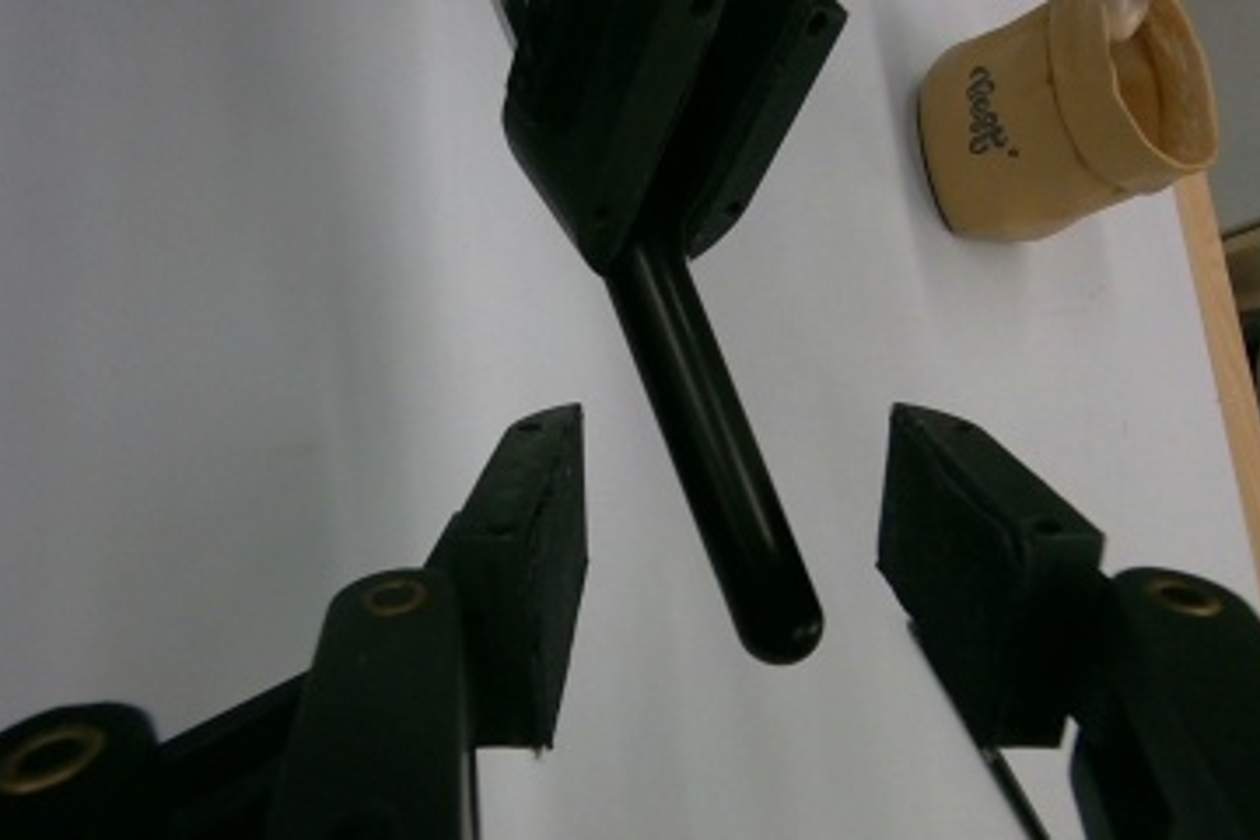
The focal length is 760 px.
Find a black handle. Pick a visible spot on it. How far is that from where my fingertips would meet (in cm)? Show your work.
Where the fingertips would meet: at (730, 463), depth: about 11.2 cm
Black handle: at (659, 306), depth: about 10.7 cm
Ahead = object depth - fingertip depth = 10.7 - 11.2 = -0.5 cm
Right of the fingertips: about -1.0 cm
Down from the fingertips: about -2.2 cm
Total distance = sqrt(ahead^2 + right^2 + down^2) = sqrt((-0.5)^2 + (-1.0)^2 + (-2.2)^2) = 2.5 cm
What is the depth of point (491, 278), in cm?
20.5
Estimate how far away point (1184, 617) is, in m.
0.062
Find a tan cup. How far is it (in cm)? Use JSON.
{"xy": [1065, 117], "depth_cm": 25.4}
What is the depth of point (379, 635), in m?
0.062
